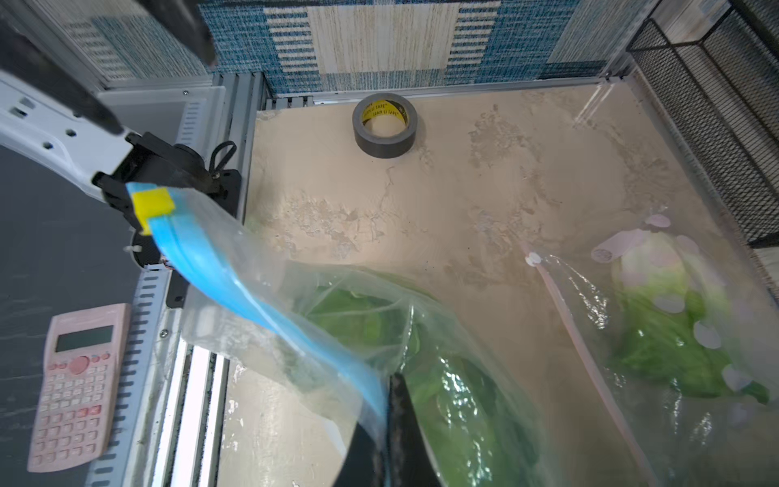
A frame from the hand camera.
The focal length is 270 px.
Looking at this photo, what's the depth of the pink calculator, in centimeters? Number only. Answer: 32.5
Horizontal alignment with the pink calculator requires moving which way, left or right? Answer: left
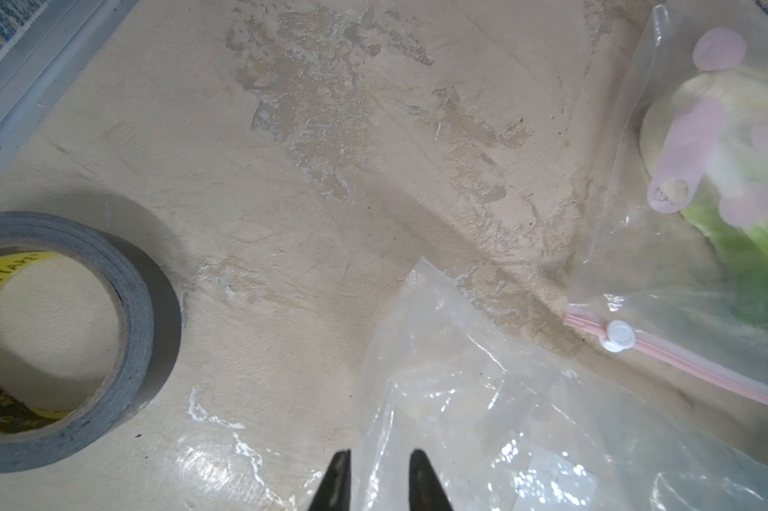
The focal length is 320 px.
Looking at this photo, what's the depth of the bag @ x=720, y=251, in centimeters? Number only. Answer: 24.0
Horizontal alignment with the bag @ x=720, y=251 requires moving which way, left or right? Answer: right
